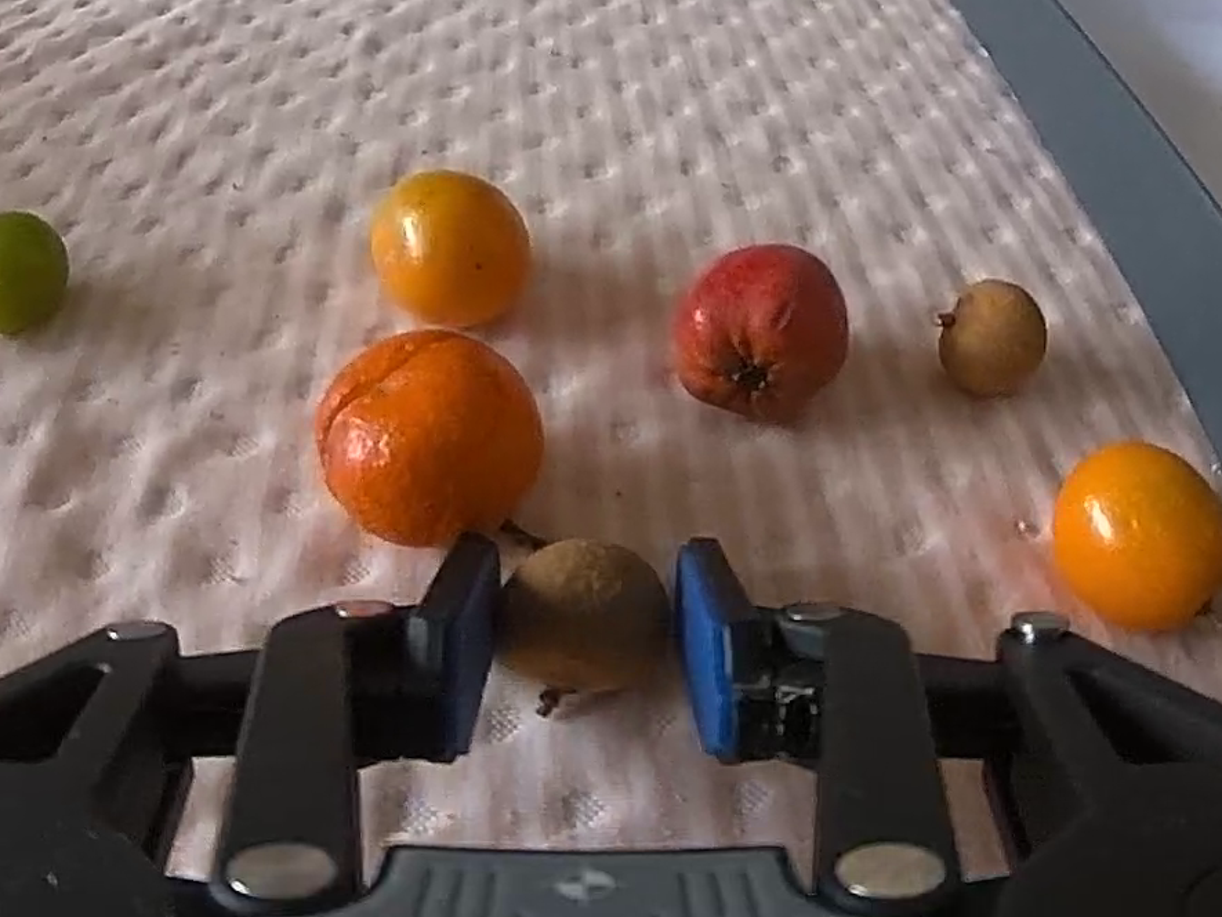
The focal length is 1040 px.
If a text caption were centered exactly between the small brown fruit at (x=993, y=339) and the red apple, on which side of the caption would the red apple be: left or right?

left

If the robot exchanged the positions of the green fruit at (x=11, y=283) and the brown kiwi-like fruit at (x=579, y=606), would the brown kiwi-like fruit at (x=579, y=606) appear on the right or left of the green fruit at (x=11, y=283)?

left

Does `assert z(the green fruit at (x=11, y=283)) >= z(the brown kiwi-like fruit at (x=579, y=606))` pass, with z the distance along the camera's optical axis?

yes

Measuring horizontal pixel position from the image's left edge, is the small brown fruit at (x=993, y=339) nearer to that edge than the brown kiwi-like fruit at (x=579, y=606)?

no

Would the red apple have to shift right in the image to move horizontally toward the green fruit at (x=11, y=283)?

no

